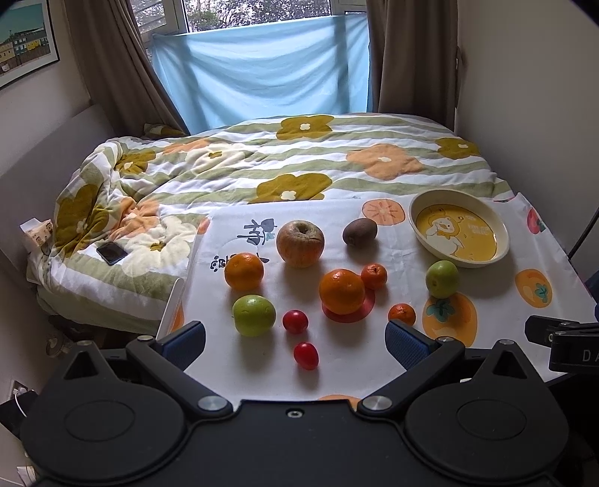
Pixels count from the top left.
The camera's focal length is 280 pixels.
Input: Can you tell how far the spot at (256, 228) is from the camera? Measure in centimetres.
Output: 52.0cm
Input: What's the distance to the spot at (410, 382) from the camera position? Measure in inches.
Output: 2.7in
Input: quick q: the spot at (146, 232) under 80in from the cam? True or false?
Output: true
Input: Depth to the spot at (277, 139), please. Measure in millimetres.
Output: 1230mm
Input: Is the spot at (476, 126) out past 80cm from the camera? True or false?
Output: true
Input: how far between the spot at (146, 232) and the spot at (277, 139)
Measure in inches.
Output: 28.9in
